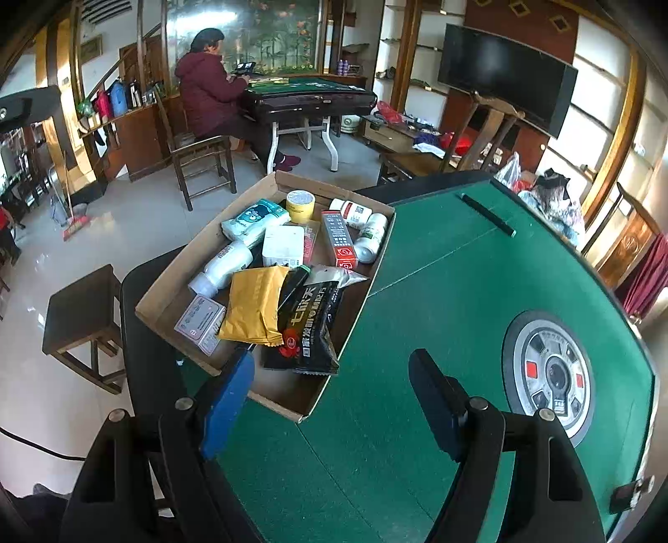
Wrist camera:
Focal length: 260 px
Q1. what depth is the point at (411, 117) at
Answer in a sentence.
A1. The point at (411, 117) lies at roughly 2.290 m from the camera.

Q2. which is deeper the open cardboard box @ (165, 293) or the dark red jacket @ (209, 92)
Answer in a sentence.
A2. Of the two, the open cardboard box @ (165, 293) and the dark red jacket @ (209, 92), the farther is the dark red jacket.

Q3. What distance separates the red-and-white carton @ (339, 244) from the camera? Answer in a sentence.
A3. Measured from the camera, the red-and-white carton @ (339, 244) is 0.306 m away.

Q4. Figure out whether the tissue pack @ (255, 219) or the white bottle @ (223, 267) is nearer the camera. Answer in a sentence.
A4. Of the white bottle @ (223, 267) and the tissue pack @ (255, 219), the one in front from the camera's view is the white bottle.

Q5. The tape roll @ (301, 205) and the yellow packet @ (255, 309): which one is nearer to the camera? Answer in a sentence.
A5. Between the tape roll @ (301, 205) and the yellow packet @ (255, 309), the one closer to the camera is the yellow packet.

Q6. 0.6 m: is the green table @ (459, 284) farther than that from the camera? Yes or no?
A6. No

